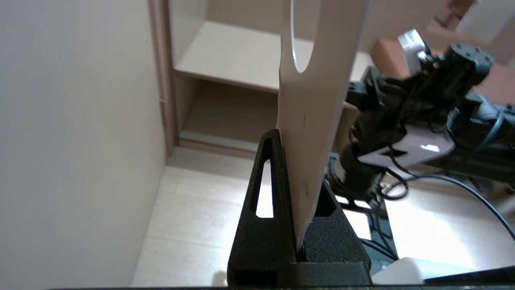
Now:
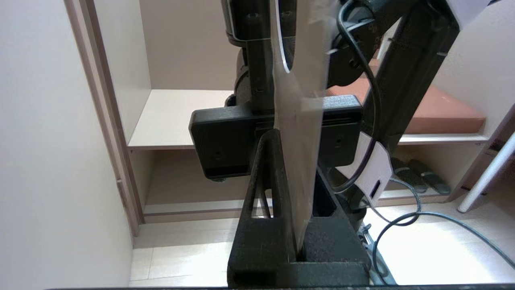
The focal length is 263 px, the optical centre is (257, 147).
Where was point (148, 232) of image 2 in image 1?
[180, 155]
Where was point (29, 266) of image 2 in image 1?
[80, 141]
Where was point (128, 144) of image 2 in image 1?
[175, 68]
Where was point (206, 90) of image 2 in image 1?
[259, 32]
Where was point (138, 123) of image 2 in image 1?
[188, 49]
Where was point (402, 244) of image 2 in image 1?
[419, 226]
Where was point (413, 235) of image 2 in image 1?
[435, 221]
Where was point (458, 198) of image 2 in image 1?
[499, 199]
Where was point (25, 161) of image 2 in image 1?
[85, 52]
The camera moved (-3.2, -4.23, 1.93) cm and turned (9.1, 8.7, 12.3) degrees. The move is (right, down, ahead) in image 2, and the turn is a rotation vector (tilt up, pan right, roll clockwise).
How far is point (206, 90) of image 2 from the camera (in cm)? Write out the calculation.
In image 1: (259, 32)
Lens distortion: small
With the camera's turn undone = (259, 32) rotated by (-9.1, -8.7, -12.3) degrees = (201, 83)
Parallax in y = 83 − 90 = -7 px, too small to triangulate
Depth by eye ≈ 127.9 cm
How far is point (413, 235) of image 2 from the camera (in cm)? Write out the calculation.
In image 1: (435, 221)
Lens distortion: small
With the camera's turn undone = (435, 221) rotated by (-9.1, -8.7, -12.3) degrees = (403, 224)
Parallax in y = 224 − 235 = -11 px
Pixels from centre = 224 − 147 = 77 px
Depth = (focal length × move down − pixels from centre × move ahead) ÷ parallax = (263 × (-4.23) − 77 × 1.93) ÷ (-11) = (-1112.49 − 148.61) ÷ (-11) = -1261.1 ÷ (-11) = 114.6 cm
